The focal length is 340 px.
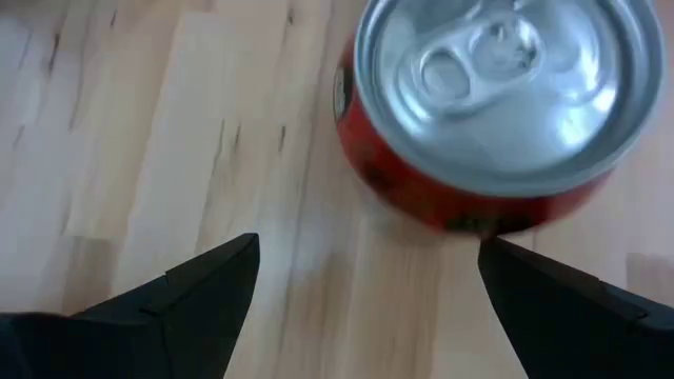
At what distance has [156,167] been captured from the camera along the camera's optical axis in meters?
0.20

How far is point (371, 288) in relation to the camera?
17.5 cm

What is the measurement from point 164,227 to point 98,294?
0.05 metres

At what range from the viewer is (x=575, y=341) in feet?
0.23

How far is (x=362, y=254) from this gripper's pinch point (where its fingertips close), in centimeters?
7.0

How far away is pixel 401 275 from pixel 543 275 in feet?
0.33

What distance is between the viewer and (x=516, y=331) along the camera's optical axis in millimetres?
88

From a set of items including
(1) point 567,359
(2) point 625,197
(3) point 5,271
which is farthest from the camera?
(3) point 5,271

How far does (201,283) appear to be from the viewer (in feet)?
0.23

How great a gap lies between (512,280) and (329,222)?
107 mm

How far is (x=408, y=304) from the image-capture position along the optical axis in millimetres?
172

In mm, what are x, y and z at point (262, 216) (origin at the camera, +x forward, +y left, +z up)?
(187, 42, -13)

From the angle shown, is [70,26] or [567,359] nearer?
[567,359]

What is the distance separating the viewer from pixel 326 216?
0.18 meters

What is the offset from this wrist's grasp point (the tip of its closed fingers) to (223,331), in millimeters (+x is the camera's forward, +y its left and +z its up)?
(-27, 38, -14)

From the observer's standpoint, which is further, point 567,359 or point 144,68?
point 144,68

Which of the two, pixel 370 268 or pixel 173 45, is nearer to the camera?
pixel 370 268

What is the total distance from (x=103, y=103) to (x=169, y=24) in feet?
0.21

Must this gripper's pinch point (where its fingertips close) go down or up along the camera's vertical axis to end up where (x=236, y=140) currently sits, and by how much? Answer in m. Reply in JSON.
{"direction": "up", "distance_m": 0.049}

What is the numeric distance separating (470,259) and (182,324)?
0.14m

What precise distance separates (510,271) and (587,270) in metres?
0.11

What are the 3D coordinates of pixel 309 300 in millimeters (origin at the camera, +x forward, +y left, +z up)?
(177, 16, -56)

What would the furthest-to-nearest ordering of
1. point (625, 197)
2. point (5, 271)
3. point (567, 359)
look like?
point (5, 271) > point (625, 197) > point (567, 359)

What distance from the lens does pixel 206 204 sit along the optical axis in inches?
7.55

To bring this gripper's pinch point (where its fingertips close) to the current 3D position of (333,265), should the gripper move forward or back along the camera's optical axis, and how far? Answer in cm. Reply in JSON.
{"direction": "forward", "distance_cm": 6.9}

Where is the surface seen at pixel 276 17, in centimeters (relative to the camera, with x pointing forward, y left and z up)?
(21.0, 3.9, 10.9)

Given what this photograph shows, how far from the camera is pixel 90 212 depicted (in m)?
0.20
